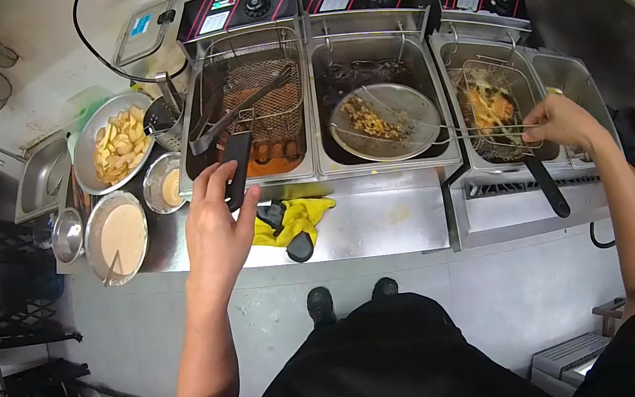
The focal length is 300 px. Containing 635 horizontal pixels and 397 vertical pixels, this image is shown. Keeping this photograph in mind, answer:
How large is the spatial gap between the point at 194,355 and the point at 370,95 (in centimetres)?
57.8

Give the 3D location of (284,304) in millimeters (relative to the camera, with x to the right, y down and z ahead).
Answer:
(-166, 520, 1384)

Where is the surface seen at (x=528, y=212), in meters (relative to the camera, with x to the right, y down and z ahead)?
(0.532, 0.025, 0.605)

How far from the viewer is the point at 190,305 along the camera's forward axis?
0.282m

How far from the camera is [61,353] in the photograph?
1.390 metres

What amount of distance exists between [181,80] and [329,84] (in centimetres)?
34.9

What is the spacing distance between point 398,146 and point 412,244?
238mm

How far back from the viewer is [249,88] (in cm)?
59.7

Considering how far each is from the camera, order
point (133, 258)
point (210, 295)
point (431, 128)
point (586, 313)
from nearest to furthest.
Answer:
point (210, 295)
point (431, 128)
point (133, 258)
point (586, 313)

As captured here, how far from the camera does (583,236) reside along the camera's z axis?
1213 mm

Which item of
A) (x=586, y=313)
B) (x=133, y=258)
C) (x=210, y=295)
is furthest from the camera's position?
(x=586, y=313)

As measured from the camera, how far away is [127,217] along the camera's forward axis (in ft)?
2.137

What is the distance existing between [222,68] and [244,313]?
1208 mm

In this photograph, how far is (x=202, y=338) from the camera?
0.282 meters

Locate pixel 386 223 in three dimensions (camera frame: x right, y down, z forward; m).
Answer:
(0.158, 0.056, 0.667)

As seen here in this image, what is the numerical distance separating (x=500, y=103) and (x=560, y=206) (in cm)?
36.1

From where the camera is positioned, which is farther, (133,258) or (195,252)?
(133,258)

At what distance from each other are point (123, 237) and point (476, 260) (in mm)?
1512

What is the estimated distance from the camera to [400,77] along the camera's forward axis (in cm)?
64.8

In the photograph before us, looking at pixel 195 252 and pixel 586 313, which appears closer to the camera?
pixel 195 252

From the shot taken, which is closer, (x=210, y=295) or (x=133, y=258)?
(x=210, y=295)

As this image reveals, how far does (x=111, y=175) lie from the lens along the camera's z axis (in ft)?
2.223

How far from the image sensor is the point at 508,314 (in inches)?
49.71
